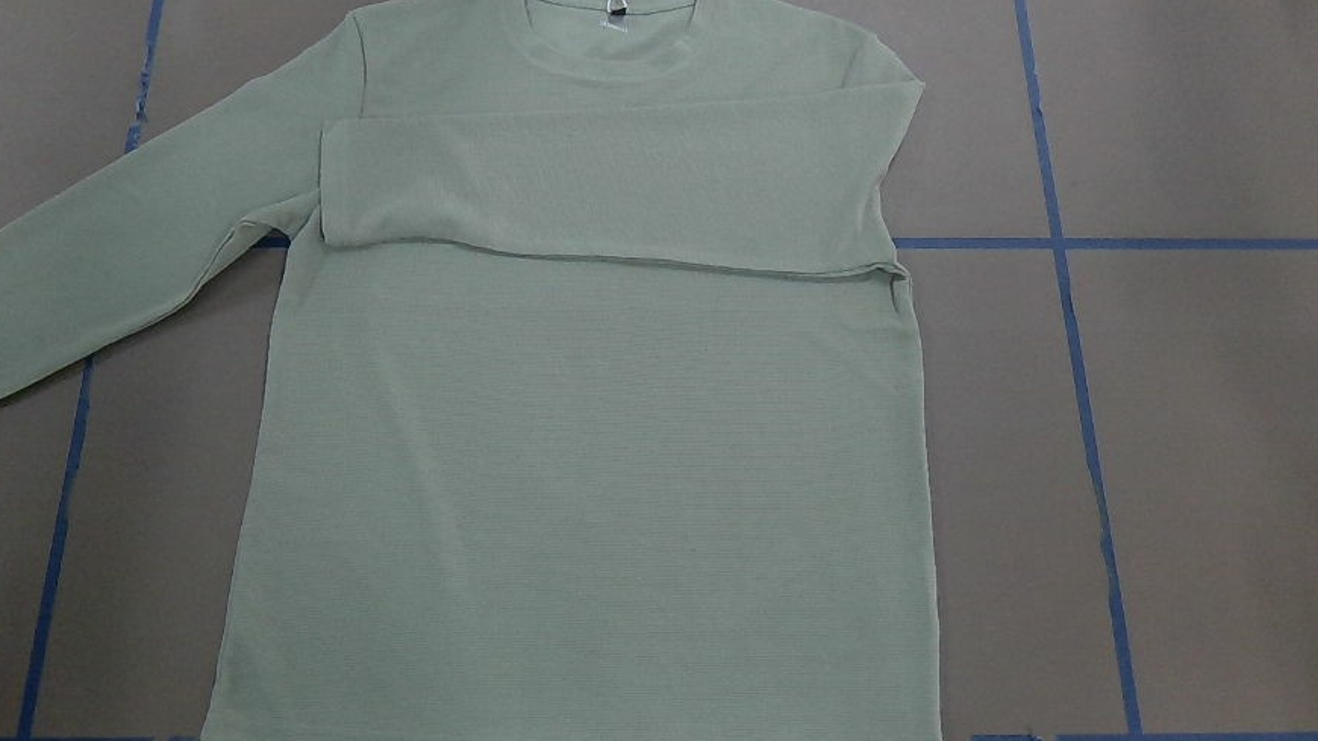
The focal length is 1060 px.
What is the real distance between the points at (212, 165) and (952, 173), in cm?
64.7
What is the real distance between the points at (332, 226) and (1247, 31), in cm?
85.0
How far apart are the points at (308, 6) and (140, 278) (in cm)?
30.1
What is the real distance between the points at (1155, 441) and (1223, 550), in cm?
9.5
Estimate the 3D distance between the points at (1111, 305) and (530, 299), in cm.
48.5
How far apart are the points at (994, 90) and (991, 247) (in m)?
0.16
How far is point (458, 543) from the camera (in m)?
0.81
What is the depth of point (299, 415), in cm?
84.2
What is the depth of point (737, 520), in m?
0.81
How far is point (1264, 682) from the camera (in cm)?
78.3
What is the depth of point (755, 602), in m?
0.79
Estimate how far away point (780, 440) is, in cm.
83.7
